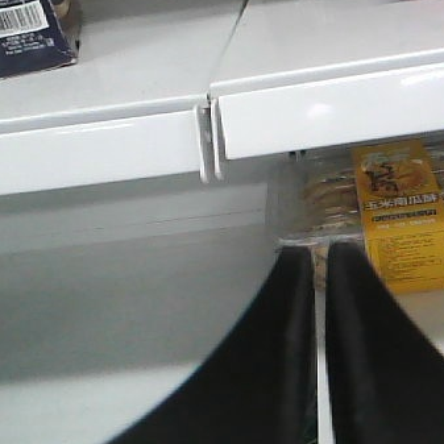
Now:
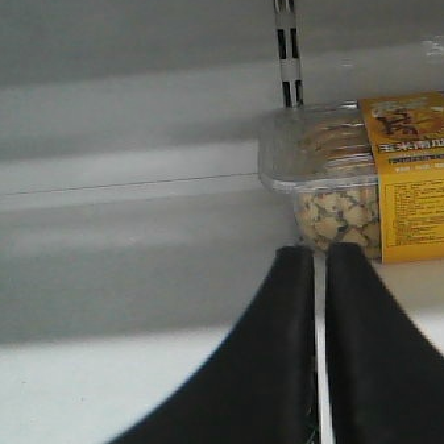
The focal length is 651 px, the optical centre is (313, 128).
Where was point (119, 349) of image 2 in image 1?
[157, 379]
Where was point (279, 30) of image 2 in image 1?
hidden
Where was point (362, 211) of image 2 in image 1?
hidden
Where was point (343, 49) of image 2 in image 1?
hidden
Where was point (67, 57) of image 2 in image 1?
hidden
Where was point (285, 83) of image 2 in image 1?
hidden
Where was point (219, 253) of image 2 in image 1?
[236, 287]
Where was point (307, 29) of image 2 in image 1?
hidden
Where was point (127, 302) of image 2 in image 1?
[161, 335]
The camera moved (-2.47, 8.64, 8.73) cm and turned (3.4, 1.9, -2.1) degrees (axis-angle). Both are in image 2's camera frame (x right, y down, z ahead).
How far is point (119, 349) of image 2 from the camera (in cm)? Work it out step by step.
In image 1: (157, 379)
Lens distortion: small
With the camera's turn undone = (157, 379) rotated by (-3.4, -1.9, 2.1) degrees = (120, 420)
Parallax in y = 420 - 349 = 71 px
Pixels from centre = 420 - 128 = 292 px
Depth = (focal length * move down - pixels from centre * move ahead) / parallax = (651 * 8.64 - 292 * 8.73) / 71 = (5624.64 - 2549.16) / 71 = 3075.48 / 71 = 43.3 cm
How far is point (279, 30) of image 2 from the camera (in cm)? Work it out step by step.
In image 1: hidden, so can't triangulate
Depth: about 57.5 cm
